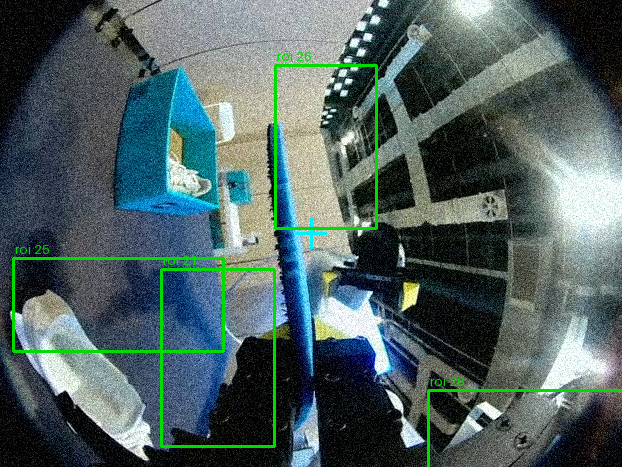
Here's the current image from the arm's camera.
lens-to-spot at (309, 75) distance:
1.74 m
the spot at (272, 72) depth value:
1.62 m
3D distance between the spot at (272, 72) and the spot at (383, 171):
4.61 m
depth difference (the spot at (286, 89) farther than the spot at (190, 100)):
1.52 m
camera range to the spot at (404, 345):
5.30 m
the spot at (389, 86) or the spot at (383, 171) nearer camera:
The spot at (389, 86)
